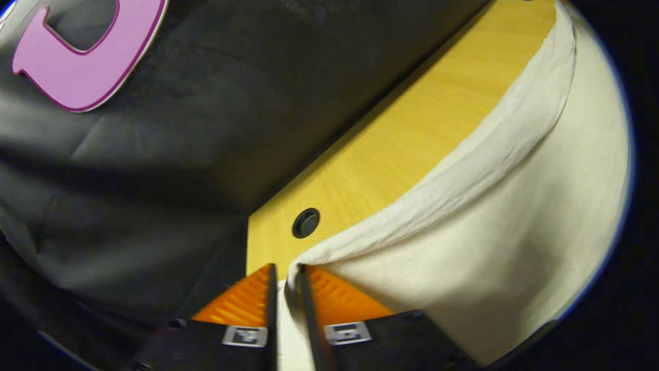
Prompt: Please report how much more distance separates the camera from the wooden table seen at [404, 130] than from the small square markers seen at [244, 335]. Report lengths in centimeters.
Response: 21.6cm

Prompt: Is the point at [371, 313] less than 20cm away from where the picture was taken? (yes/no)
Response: Yes

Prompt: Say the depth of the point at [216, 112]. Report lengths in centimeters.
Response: 23.5cm

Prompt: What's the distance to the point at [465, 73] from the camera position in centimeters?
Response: 24.6cm

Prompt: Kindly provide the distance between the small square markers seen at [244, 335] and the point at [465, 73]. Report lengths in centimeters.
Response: 37.4cm

